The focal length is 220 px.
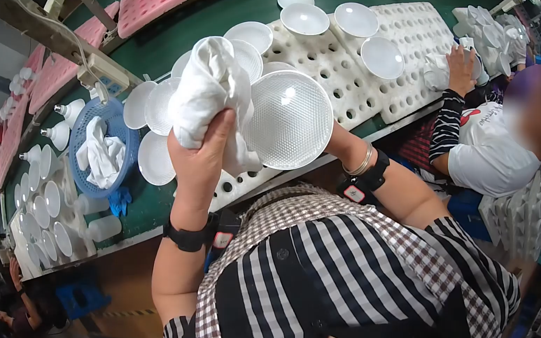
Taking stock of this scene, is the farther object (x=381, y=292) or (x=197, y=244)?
(x=197, y=244)

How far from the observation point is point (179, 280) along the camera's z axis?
0.253m

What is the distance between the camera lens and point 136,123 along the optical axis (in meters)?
0.410

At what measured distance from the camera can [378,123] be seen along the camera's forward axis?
0.527 m

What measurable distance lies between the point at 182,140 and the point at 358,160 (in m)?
0.254

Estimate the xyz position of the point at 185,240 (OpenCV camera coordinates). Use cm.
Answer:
(-11.0, 9.2, 25.0)

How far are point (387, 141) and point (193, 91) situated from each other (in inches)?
31.91

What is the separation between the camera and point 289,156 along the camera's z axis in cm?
25.7

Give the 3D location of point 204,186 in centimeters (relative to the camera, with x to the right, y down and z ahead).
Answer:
(-7.1, 1.9, 22.3)

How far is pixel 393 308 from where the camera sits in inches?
4.84

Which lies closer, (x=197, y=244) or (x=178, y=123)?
(x=178, y=123)

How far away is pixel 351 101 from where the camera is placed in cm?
49.6

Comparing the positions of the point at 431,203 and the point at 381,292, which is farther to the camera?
the point at 431,203

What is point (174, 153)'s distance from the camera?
0.677 feet

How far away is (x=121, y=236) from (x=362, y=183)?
66.8 cm

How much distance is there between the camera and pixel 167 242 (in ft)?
0.847

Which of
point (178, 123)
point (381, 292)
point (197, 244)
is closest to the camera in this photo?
point (381, 292)

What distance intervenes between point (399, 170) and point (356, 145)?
8.8 cm

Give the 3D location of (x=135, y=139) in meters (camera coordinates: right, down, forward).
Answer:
(-0.360, -0.073, 0.487)

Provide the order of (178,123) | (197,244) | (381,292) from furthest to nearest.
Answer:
(197,244) > (178,123) > (381,292)

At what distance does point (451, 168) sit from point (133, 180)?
2.862 feet

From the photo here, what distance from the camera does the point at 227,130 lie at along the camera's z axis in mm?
211

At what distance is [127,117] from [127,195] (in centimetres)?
23.9
